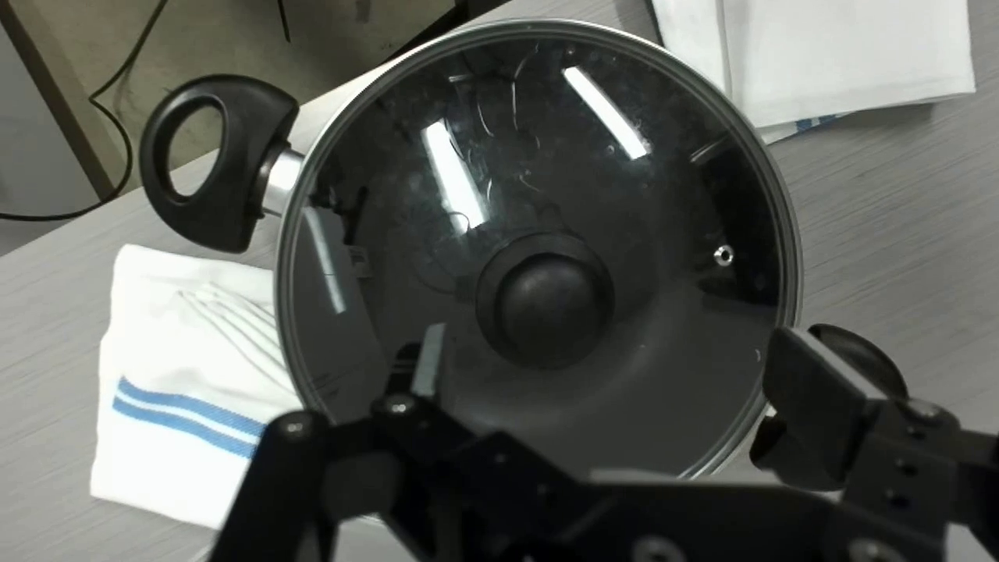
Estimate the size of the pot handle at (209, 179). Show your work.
Real size ≈ 7.9 cm
Endpoints: (186, 238), (250, 77)
Apparent size = √((250 − 186)² + (238 − 77)²) = 173 px
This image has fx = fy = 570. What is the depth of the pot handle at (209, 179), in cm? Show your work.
Depth = focal length × real size ÷ apparent size = 570 × 7.9 ÷ 173 = 26.0 cm
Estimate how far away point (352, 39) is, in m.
1.202
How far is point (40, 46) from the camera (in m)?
1.146
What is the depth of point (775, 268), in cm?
27.3
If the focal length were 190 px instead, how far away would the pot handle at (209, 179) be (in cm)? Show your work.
Depth = focal length × real size ÷ apparent size = 190 × 7.9 ÷ 173 = 8.7 cm
